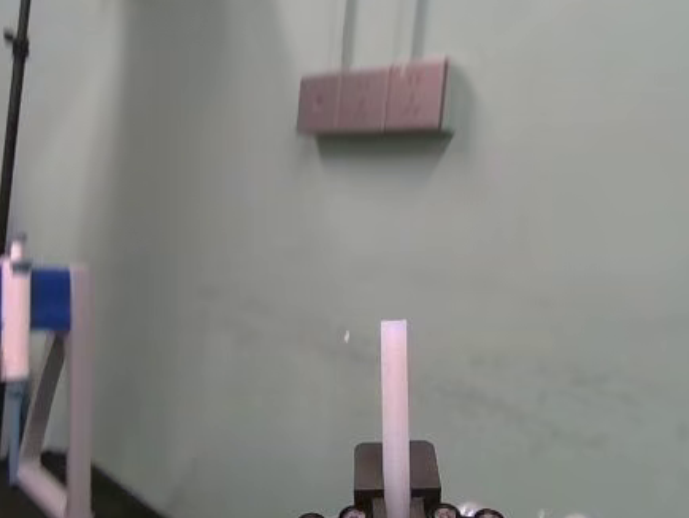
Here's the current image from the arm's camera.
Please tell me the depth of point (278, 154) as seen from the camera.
Somewhere near 104.1 cm.
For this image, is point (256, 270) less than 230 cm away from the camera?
yes
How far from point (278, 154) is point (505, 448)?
58.2 cm or so.
